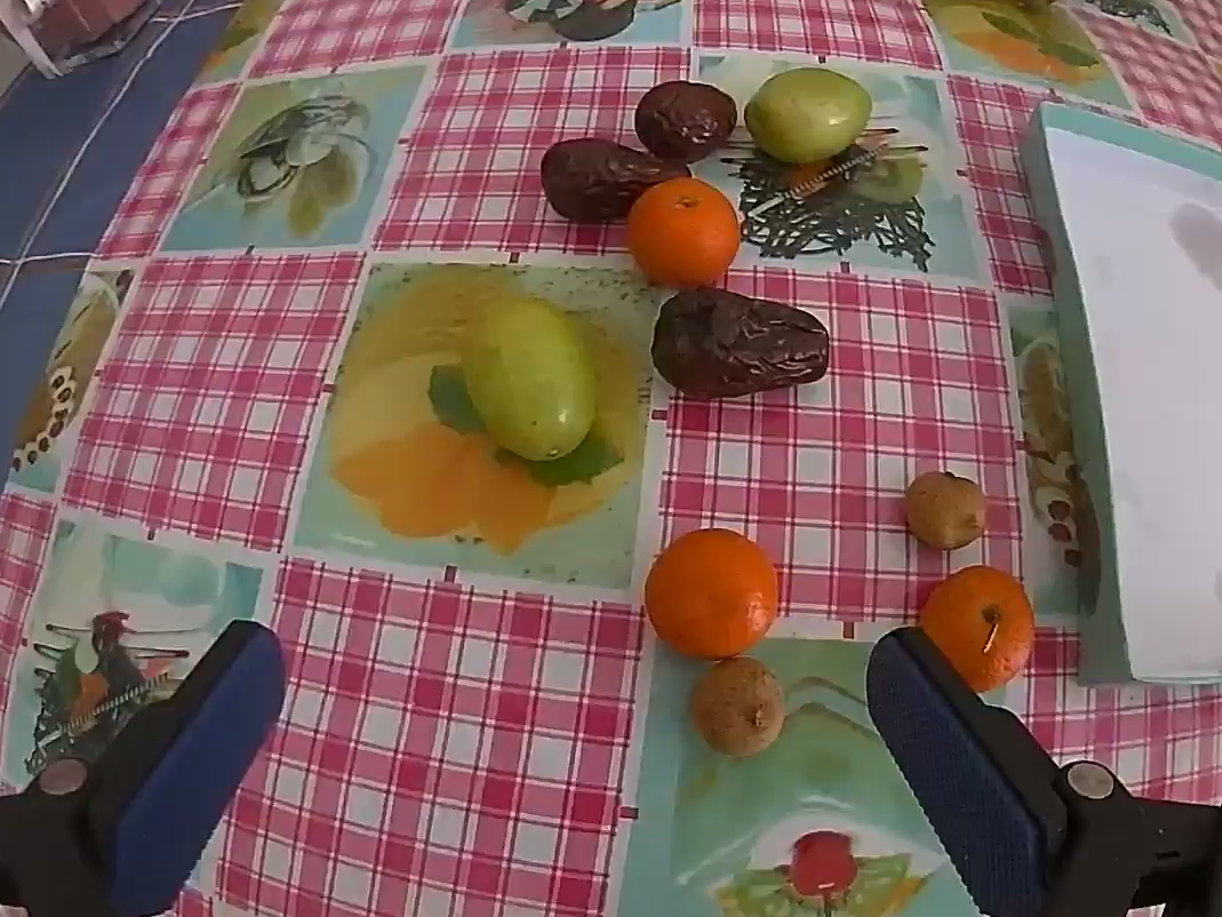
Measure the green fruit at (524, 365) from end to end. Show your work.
Real size ~ 4.7 cm
Edge pixels: (503, 299), (555, 457)
Apparent size = sqrt((555 - 503)**2 + (457 - 299)**2) = 166 px
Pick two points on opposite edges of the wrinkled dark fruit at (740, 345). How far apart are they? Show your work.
Real size ~ 2.8 cm
Edge pixels: (736, 396), (745, 297)
Apparent size = sqrt((745 - 736)**2 + (396 - 297)**2) = 99 px
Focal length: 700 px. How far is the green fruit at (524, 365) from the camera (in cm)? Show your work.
Distance = focal length * real size / apparent size = 700 * 4.7 / 166 = 19.8 cm
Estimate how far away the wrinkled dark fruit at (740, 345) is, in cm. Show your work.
Distance = focal length * real size / apparent size = 700 * 2.8 / 99 = 19.8 cm
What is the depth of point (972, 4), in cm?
27.6
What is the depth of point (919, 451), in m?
0.196
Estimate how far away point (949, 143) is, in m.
0.242
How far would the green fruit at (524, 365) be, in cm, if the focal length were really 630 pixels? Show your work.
Distance = focal length * real size / apparent size = 630 * 4.7 / 166 = 17.8 cm
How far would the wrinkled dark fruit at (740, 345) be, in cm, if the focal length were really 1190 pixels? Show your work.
Distance = focal length * real size / apparent size = 1190 * 2.8 / 99 = 33.7 cm
